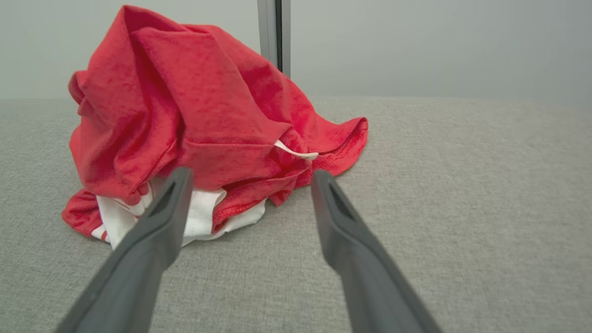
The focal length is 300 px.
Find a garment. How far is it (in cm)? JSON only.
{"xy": [189, 103], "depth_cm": 16.0}
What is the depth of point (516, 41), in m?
0.539
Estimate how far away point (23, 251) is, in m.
0.207
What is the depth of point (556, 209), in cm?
20.4
